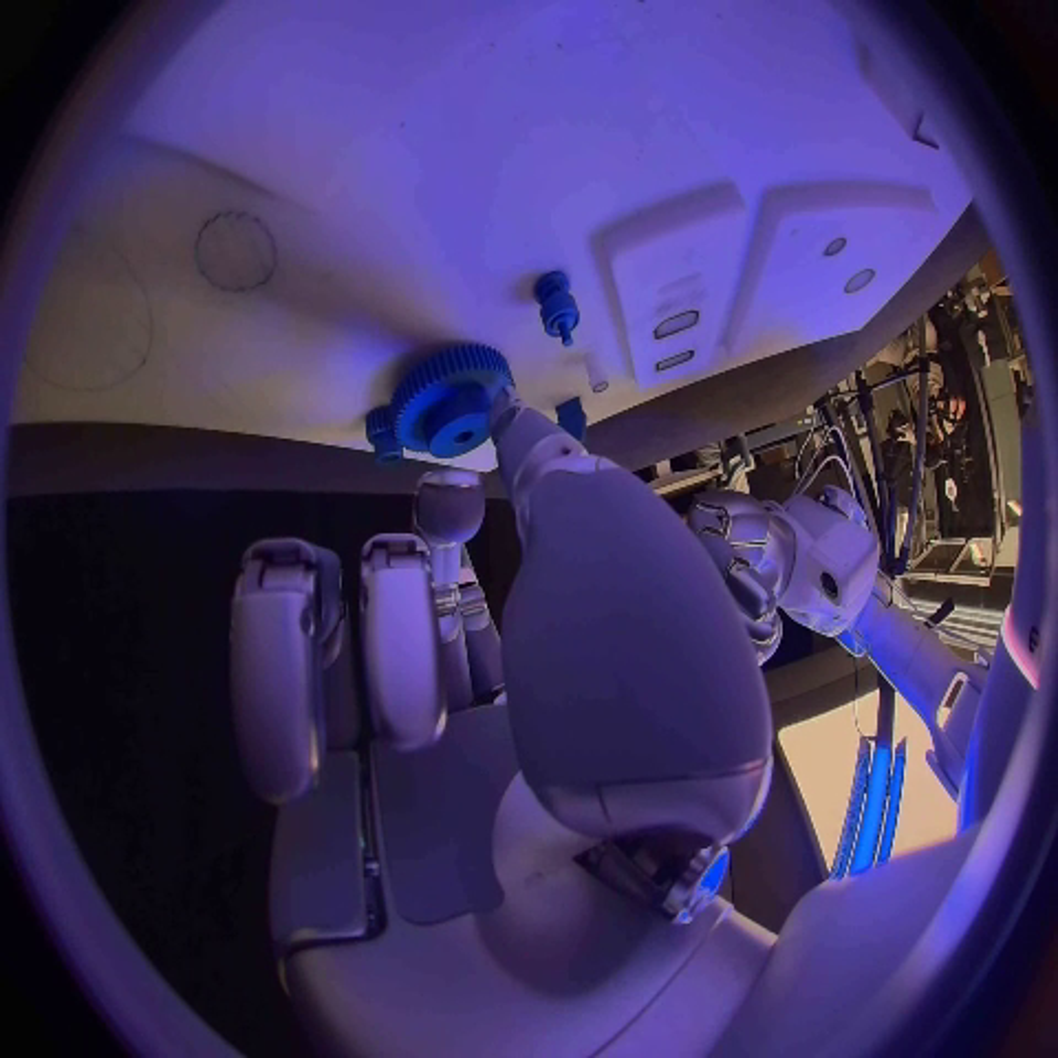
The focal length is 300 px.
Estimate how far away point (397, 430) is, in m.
0.13
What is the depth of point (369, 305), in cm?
7.9
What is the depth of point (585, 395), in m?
0.20
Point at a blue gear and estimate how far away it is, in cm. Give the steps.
Position in the image: (441, 406)
Opposite edges: (423, 451), (474, 344)
Span in pixels = √((474 - 423)² + (451 - 344)²) = 119 px
Physical span ≈ 4.8 cm
Depth = focal length · physical span / span in pixels = 300 · 4.8 / 119 = 12.1 cm
